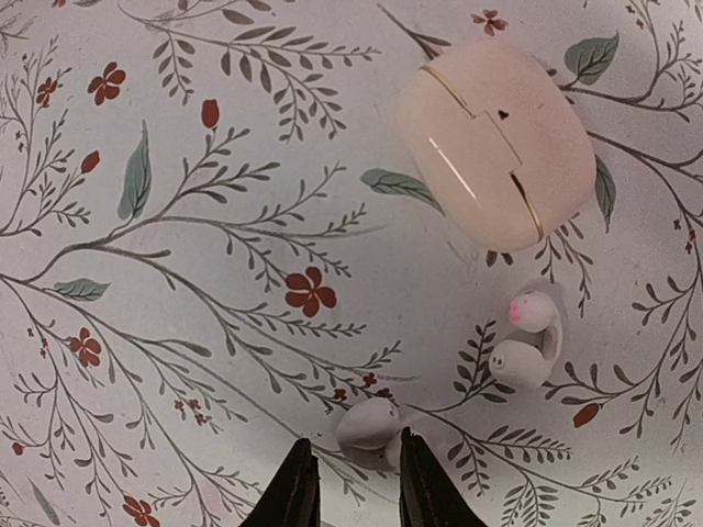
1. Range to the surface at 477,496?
Around 4.2 in.
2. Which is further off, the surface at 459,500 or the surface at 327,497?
The surface at 327,497.
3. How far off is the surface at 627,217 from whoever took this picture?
Around 3.9 in.
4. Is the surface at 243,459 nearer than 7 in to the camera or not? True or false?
True.
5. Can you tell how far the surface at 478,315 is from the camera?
Around 4.1 in.
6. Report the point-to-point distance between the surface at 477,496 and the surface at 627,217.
Around 4.2 in.
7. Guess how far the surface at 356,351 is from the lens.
Around 4.1 in.
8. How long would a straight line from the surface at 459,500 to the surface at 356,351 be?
Around 2.1 in.
